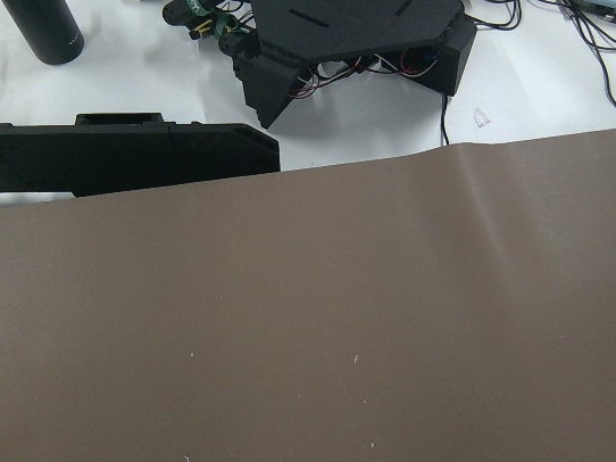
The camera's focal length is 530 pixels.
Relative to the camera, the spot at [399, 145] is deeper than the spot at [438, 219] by 6.2 in.
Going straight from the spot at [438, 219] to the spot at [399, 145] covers 7.4 in.
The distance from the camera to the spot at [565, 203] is 21.3 in.
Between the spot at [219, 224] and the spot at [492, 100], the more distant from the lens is the spot at [492, 100].
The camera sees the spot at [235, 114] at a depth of 27.8 in.
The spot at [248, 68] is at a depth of 24.7 in.
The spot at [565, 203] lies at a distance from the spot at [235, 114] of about 16.4 in.
